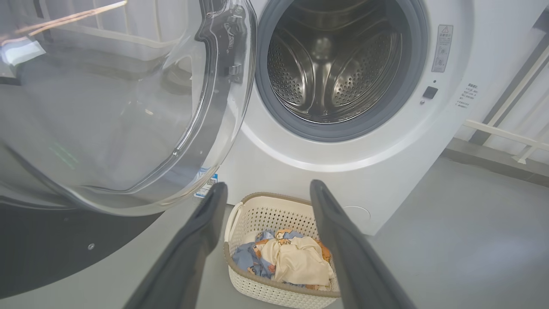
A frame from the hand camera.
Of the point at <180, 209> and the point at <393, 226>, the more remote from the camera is the point at <393, 226>.
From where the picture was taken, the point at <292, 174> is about 0.53 m away.
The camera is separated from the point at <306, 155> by 0.52 m.
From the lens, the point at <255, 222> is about 0.57 m away.
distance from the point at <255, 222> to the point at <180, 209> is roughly 0.22 m
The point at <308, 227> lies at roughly 0.57 m from the camera.
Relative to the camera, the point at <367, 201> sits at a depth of 0.56 m.
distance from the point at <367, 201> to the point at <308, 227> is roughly 0.17 m
